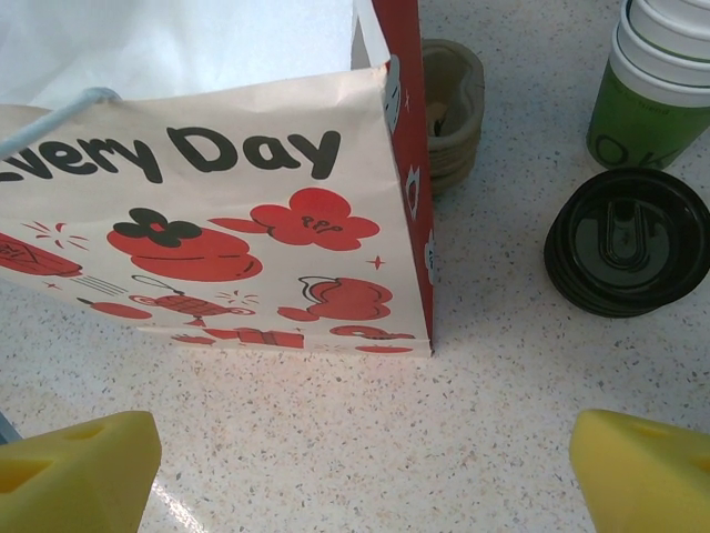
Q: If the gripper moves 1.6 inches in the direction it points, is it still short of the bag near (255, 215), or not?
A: Yes.
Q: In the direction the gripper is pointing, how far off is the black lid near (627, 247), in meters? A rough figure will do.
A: Approximately 0.19 meters.
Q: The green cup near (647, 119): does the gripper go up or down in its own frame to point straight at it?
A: Up.
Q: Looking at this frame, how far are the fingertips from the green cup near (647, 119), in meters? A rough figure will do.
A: Approximately 0.29 meters.
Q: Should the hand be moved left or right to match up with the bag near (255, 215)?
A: Left.
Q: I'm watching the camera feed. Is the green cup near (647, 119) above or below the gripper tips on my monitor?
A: Above.
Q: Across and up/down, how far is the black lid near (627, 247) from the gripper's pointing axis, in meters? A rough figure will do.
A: 0.18 meters to the right, 0.04 meters down.
